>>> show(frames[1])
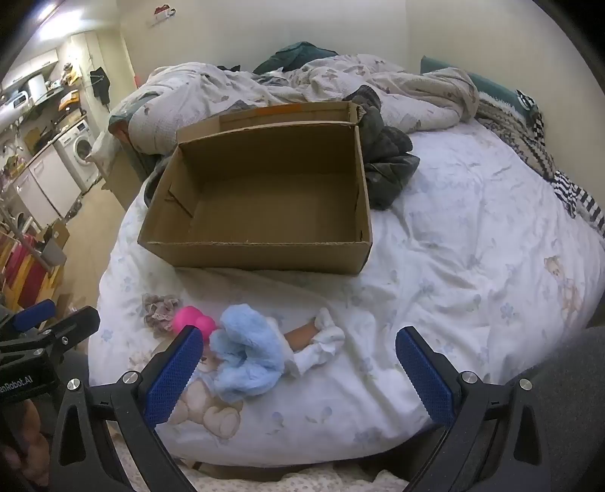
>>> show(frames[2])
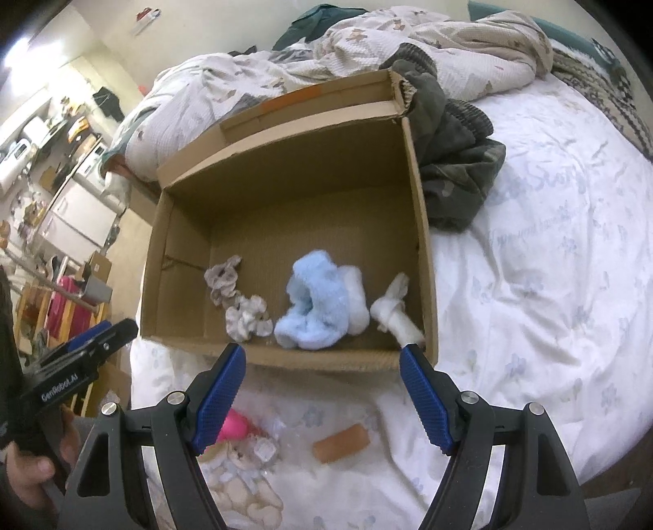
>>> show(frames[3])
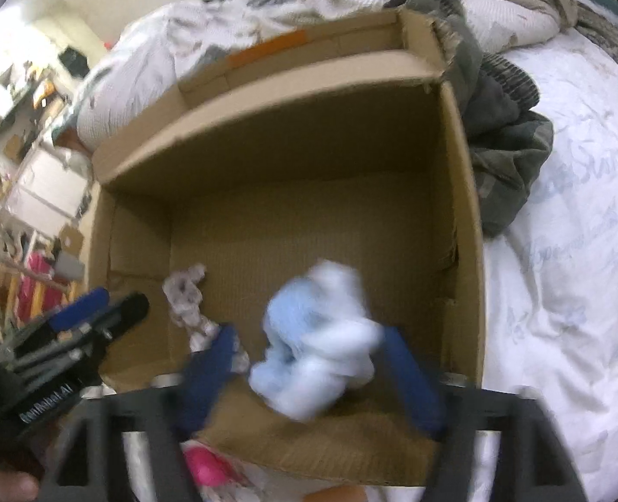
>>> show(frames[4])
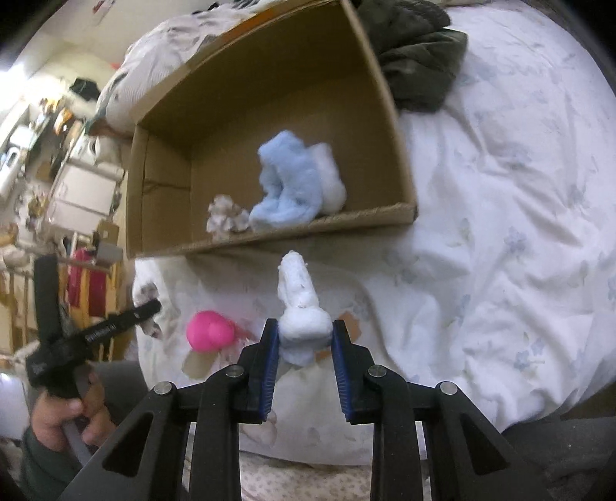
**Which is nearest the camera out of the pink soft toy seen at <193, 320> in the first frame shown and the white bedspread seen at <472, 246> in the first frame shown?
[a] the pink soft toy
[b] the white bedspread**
a

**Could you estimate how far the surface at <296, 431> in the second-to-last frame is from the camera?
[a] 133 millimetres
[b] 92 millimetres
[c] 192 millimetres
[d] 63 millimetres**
a

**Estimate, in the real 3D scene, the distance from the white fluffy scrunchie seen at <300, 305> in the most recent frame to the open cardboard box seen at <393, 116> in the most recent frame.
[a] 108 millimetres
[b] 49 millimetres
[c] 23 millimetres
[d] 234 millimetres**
a

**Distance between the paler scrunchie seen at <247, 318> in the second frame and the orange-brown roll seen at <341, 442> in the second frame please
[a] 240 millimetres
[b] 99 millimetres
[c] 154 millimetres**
c

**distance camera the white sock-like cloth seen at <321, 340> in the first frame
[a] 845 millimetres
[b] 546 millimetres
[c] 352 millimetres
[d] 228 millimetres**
d

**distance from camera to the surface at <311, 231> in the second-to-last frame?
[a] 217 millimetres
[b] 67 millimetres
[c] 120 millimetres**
a

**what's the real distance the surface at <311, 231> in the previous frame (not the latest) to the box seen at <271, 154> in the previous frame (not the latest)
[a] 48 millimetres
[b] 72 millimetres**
b

